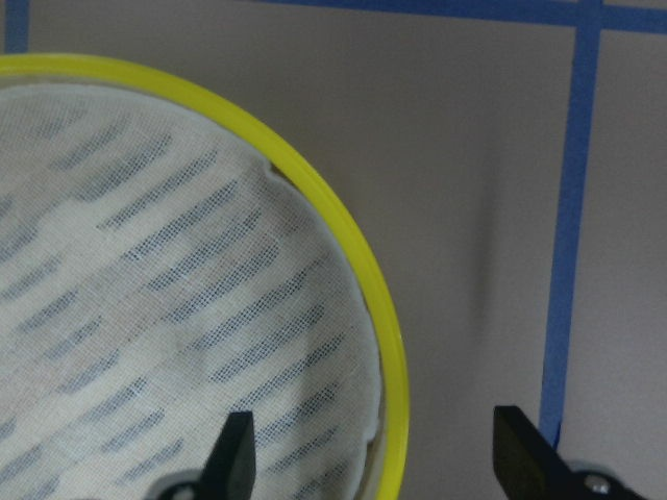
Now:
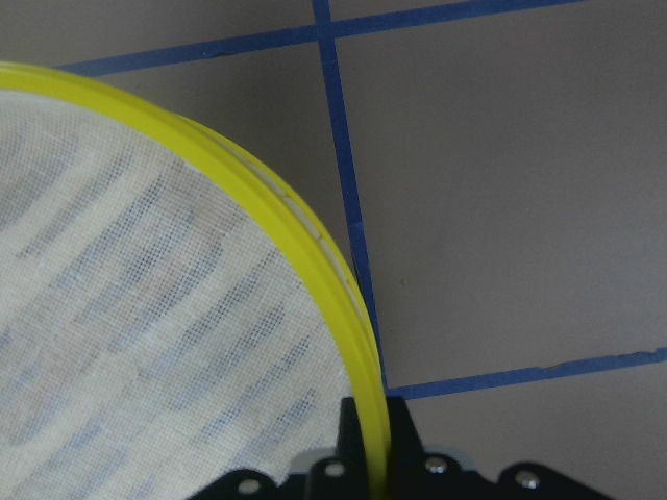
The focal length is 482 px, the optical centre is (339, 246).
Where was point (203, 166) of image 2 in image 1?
moved
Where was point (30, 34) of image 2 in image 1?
out of view
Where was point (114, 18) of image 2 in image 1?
out of view
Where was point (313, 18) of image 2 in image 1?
out of view
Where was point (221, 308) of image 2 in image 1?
moved
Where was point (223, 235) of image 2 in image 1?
moved
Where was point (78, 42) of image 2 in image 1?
out of view
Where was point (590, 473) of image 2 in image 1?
out of view
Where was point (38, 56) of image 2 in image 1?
out of view
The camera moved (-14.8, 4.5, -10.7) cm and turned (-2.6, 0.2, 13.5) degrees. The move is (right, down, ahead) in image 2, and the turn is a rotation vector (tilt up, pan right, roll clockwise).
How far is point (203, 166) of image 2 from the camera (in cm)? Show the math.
In image 1: it moved, so can't triangulate
Depth: about 12.7 cm
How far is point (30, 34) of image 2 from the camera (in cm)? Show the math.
In image 1: out of view, so can't triangulate
Depth: about 29.8 cm
